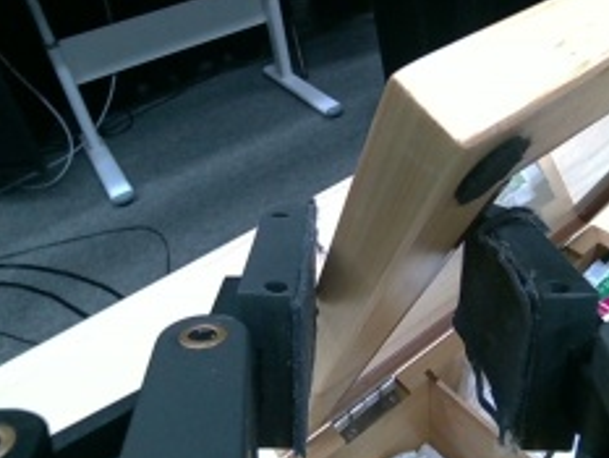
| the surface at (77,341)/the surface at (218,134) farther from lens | the surface at (218,134) |
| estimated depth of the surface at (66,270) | 155 cm |
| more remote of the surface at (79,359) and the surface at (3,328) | the surface at (3,328) |
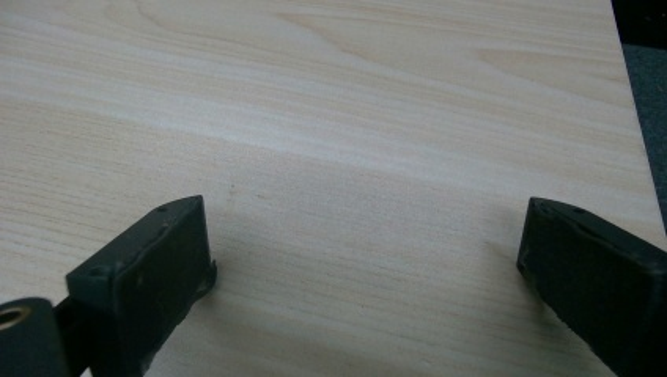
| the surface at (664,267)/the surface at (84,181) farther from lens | the surface at (84,181) |
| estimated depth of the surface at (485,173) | 12 cm |
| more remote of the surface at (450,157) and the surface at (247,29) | the surface at (247,29) |
